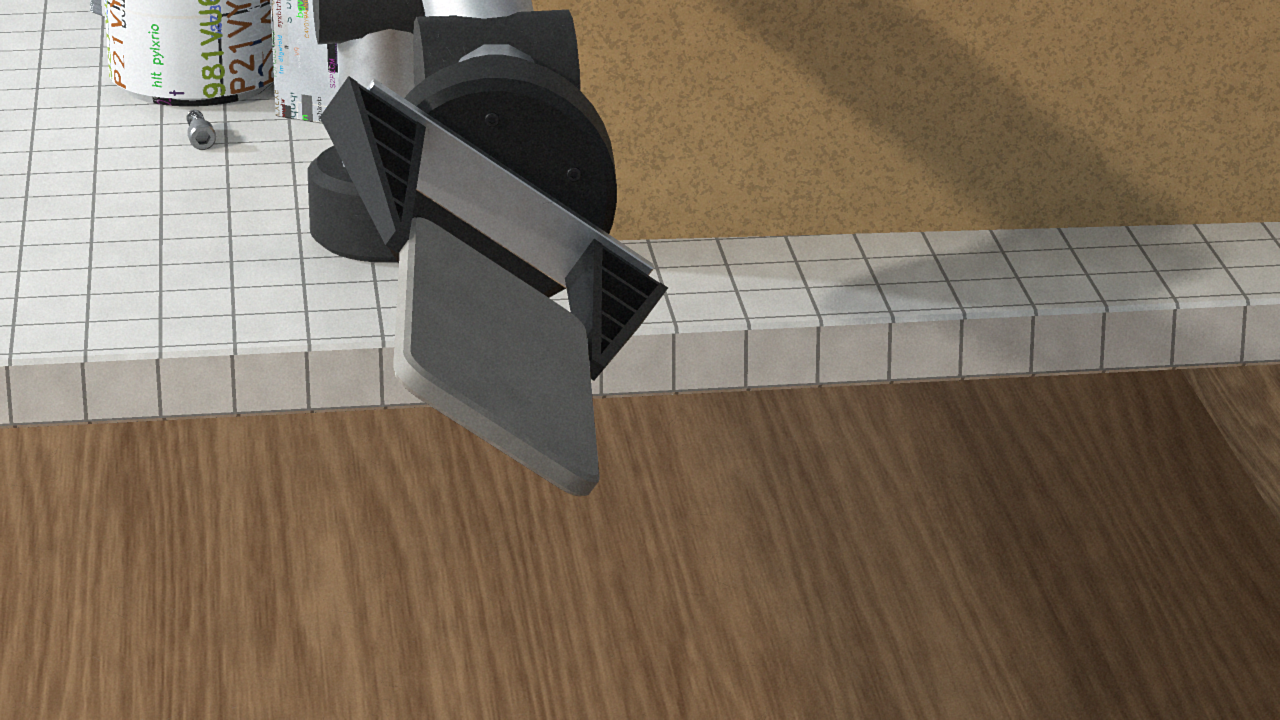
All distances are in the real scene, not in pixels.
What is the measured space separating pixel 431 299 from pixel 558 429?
0.202ft

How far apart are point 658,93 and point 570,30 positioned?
0.596 ft

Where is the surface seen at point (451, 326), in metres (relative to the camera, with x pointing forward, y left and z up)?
(1.089, 0.056, 0.010)

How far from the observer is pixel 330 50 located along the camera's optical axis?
170.4cm

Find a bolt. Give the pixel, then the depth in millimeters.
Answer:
(200,131), 1684 millimeters

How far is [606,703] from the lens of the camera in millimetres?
2523

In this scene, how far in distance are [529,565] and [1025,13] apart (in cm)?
122.5

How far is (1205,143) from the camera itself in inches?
62.36

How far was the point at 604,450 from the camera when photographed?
9.530 feet

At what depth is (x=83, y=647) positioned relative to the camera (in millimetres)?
2601

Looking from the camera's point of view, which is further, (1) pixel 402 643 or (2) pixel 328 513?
(2) pixel 328 513

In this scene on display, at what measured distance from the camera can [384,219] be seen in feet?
3.780

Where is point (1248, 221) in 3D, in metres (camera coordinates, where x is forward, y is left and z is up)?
(1.600, -0.265, 0.060)

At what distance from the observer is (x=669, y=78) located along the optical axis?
5.103 feet

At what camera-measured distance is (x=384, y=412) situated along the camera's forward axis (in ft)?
9.757

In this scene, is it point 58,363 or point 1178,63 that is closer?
point 58,363

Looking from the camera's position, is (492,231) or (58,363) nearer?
(492,231)

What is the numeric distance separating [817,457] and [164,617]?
1.813ft
